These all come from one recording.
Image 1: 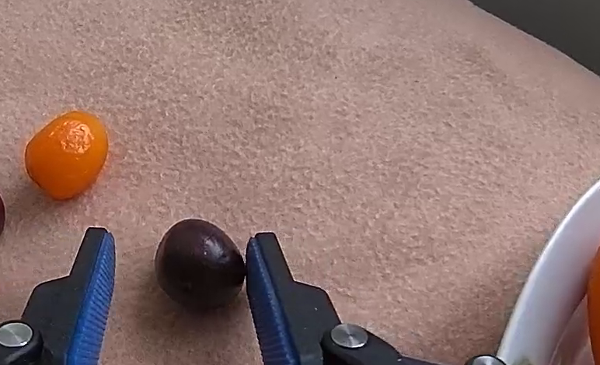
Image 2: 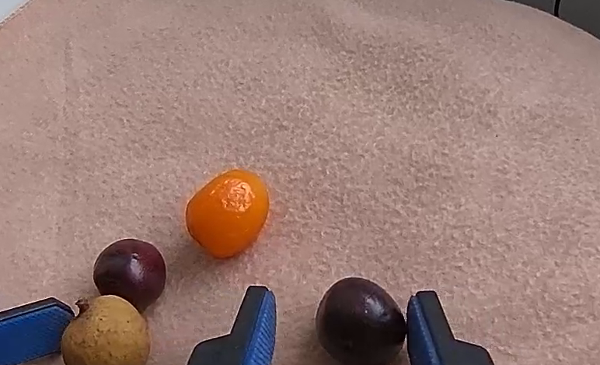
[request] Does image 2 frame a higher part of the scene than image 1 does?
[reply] Yes.
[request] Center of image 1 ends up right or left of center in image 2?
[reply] Right.
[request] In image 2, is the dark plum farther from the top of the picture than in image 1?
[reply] Yes.
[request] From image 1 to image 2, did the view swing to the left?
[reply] Yes.
